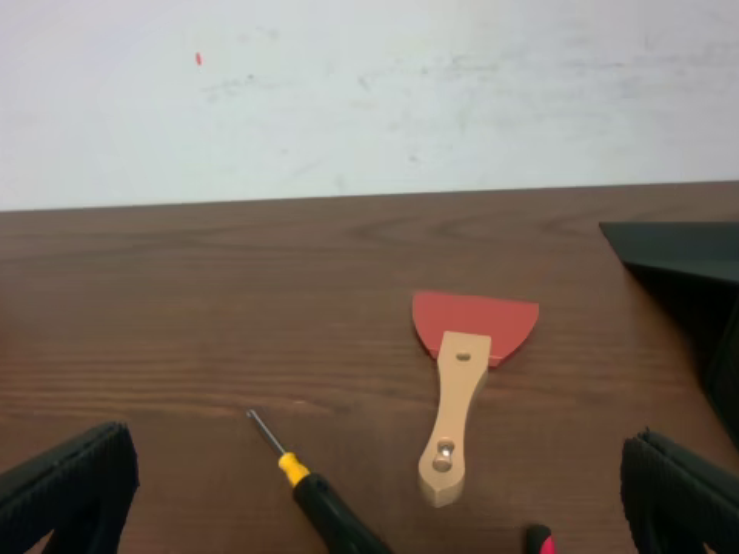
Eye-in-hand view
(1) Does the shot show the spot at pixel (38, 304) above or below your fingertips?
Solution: In the shot, the spot at pixel (38, 304) is above the fingertips.
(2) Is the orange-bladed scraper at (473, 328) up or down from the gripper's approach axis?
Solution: You'd move down.
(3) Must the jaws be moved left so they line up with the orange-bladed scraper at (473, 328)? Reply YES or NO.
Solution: NO
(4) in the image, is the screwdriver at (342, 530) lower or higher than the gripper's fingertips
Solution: The screwdriver at (342, 530) is lower in the image.
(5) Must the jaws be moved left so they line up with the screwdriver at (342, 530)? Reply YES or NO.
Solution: YES
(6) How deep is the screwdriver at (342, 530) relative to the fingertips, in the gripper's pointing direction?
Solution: 90 mm or so.
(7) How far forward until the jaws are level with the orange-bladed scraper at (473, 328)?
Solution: Roughly 240 mm.
